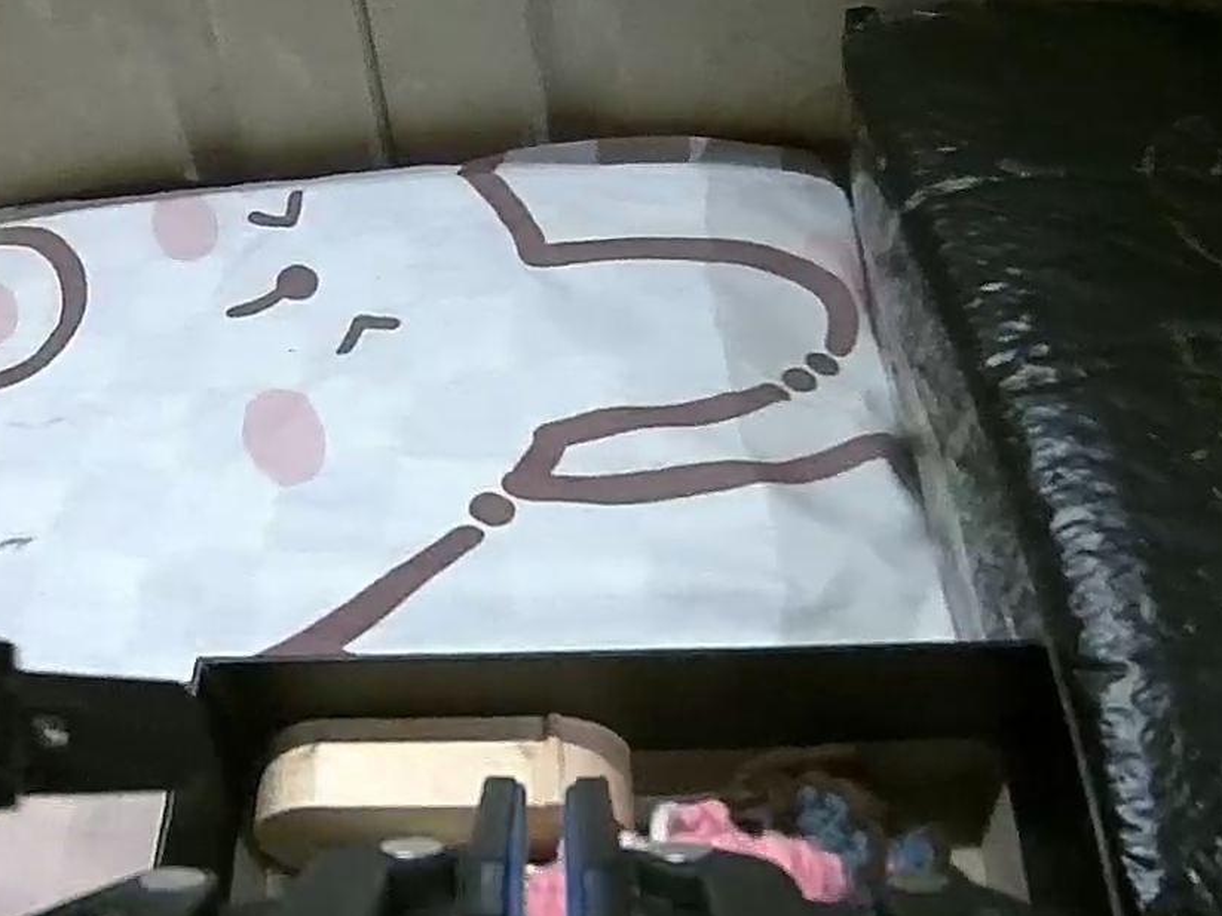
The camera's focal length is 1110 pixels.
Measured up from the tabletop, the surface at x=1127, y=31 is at 9cm.
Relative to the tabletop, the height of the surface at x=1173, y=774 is 7cm.
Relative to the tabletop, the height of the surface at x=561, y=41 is 5cm.
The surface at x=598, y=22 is 6cm above the tabletop.
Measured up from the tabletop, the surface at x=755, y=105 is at 2cm.
